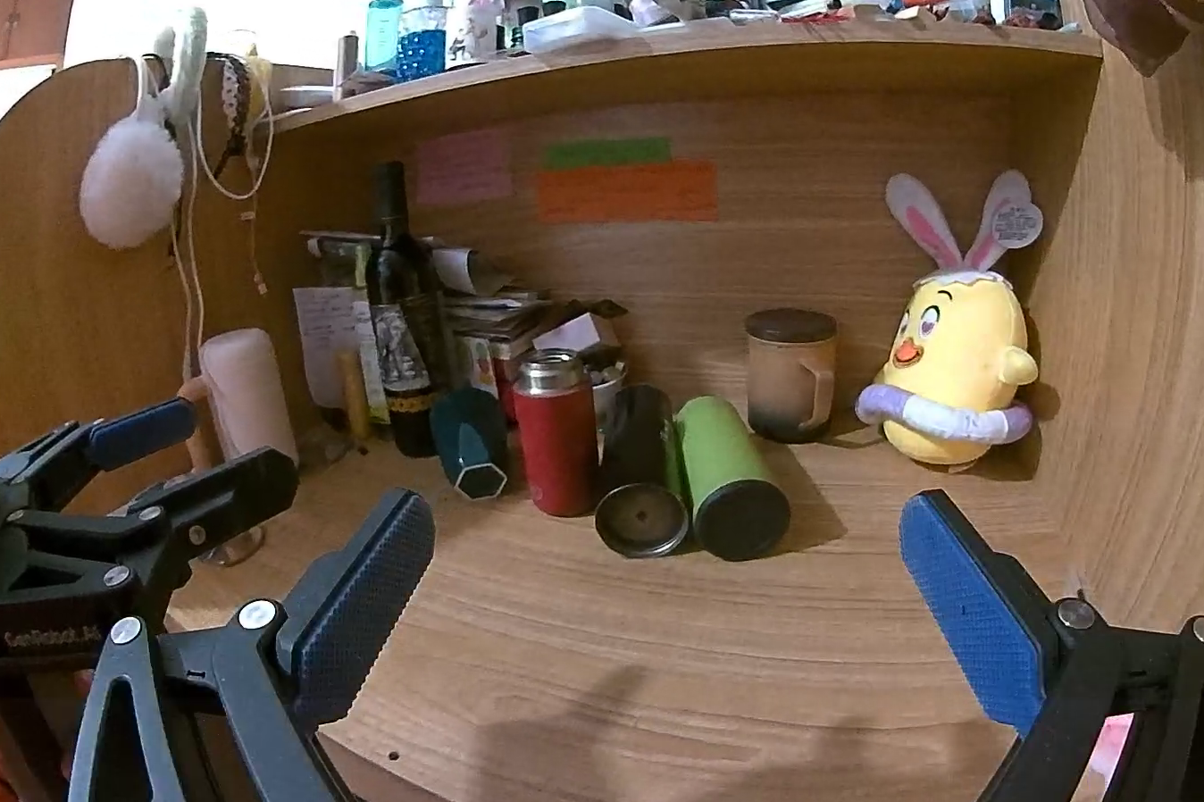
Comparing the green cup at [738, 507] and the beige mug at [788, 342], the more distant object is the beige mug.
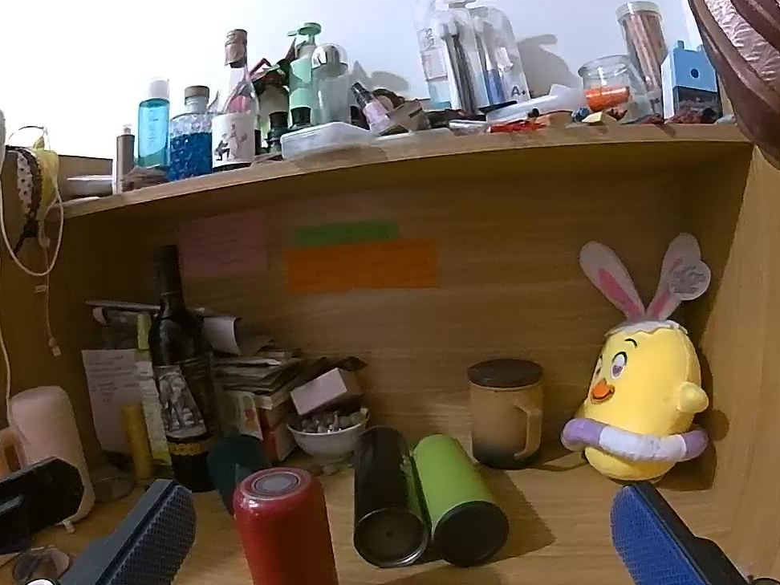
Comparing the small bowl at [331, 446] and the yellow plush chick at [631, 428], the more distant object is the small bowl.
